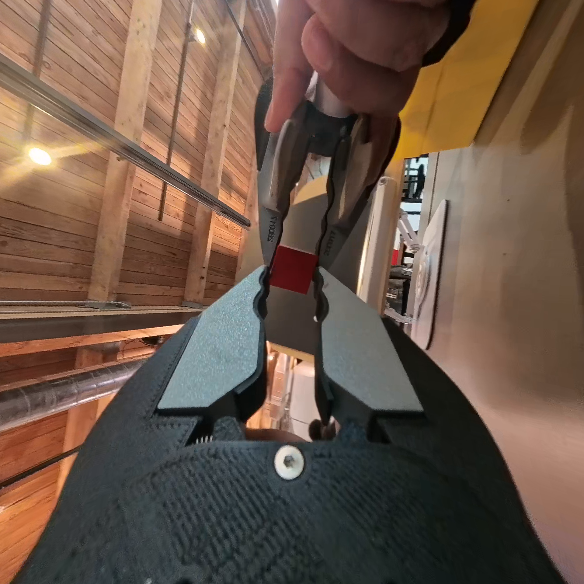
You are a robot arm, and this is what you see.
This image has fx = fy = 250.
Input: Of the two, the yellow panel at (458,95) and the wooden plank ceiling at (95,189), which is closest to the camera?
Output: the yellow panel
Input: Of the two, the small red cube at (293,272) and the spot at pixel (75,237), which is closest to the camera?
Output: the small red cube at (293,272)
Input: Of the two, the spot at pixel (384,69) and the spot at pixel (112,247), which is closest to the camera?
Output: the spot at pixel (384,69)
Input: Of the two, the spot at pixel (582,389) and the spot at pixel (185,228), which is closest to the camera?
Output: the spot at pixel (582,389)
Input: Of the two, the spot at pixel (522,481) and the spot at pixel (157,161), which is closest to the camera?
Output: the spot at pixel (522,481)
